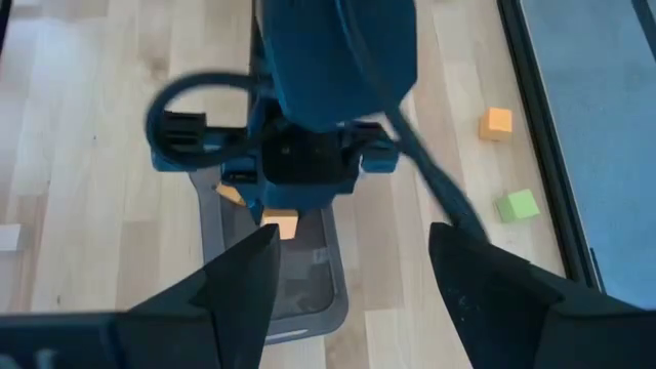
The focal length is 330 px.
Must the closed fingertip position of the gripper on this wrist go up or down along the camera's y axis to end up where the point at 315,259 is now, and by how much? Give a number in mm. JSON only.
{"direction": "down", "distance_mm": 69}

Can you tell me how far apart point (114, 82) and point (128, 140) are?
93mm

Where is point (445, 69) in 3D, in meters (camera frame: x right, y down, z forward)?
(0.165, -0.161, 0.460)

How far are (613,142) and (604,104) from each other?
17.5cm

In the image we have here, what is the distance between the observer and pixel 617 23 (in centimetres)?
148.8

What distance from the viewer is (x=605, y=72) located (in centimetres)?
141.8

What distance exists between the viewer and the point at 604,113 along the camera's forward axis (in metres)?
1.367

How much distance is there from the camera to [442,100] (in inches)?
17.65

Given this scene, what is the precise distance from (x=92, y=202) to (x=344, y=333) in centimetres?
34.6

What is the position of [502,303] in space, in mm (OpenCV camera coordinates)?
(37, 25, 70)

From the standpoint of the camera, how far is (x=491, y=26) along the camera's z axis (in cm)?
47.7

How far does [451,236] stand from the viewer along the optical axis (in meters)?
0.092

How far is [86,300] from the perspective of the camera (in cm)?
37.7

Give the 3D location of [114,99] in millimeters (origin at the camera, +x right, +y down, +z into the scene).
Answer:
(-288, -115, 446)

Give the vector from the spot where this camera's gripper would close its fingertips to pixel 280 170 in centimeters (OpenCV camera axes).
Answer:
(-3.9, -2.7, 9.2)

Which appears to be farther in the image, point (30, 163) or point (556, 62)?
point (556, 62)

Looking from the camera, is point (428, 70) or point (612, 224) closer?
point (428, 70)

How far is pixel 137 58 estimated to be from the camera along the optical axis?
46.2 centimetres

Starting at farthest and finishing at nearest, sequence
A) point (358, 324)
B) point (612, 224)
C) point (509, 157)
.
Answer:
point (612, 224) → point (509, 157) → point (358, 324)

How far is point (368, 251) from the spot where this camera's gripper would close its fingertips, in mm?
296

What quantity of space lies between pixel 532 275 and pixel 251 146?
0.172 m

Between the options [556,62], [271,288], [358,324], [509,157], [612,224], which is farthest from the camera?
[556,62]

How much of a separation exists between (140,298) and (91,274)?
0.068 metres

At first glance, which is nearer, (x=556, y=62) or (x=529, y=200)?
(x=529, y=200)

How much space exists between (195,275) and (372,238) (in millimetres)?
345

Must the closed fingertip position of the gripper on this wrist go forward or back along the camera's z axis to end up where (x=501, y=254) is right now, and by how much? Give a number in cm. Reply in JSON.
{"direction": "back", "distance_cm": 2.9}

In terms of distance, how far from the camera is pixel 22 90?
45.0cm
